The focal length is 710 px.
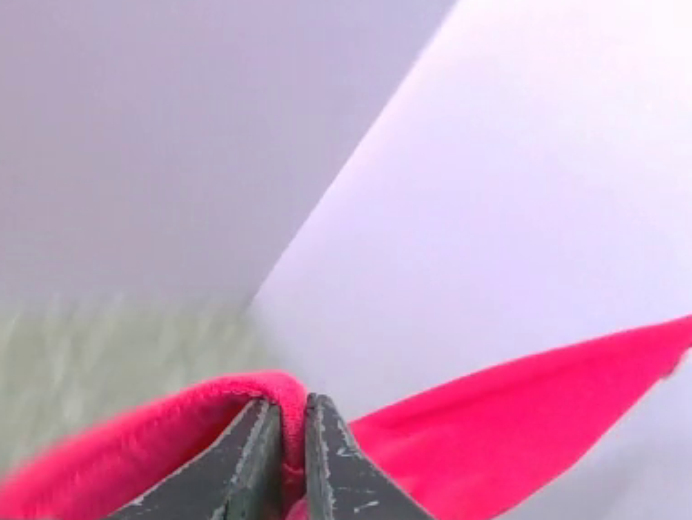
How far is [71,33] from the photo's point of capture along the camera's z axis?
65.5 centimetres

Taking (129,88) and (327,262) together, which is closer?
(129,88)

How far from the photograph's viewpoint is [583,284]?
33.38 inches

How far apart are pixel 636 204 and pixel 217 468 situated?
31.62 inches

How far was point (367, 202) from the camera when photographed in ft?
3.397

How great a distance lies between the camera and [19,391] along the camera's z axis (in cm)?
71.5

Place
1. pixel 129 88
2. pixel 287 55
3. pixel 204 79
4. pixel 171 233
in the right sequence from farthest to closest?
1. pixel 171 233
2. pixel 287 55
3. pixel 204 79
4. pixel 129 88

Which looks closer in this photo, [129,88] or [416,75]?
[129,88]

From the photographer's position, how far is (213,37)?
76.0 centimetres

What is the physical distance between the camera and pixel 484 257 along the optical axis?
3.034 ft

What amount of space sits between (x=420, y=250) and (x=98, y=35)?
49.3 cm

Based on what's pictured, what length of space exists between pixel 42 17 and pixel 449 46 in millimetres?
527

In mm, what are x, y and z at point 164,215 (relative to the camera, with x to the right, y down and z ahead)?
(-230, -55, 901)

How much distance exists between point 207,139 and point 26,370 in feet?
1.097

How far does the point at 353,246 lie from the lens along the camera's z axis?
1.048 meters

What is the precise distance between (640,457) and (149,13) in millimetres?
703

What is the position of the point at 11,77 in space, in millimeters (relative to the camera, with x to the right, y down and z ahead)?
(-303, -165, 647)

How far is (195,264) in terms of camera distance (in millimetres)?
1011

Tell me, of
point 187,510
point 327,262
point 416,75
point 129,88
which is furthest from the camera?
point 327,262

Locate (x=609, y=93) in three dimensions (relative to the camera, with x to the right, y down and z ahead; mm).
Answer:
(301, -189, 840)

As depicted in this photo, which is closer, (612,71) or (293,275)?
(612,71)

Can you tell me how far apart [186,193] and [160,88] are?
0.169 m

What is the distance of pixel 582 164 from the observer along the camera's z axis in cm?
85.5
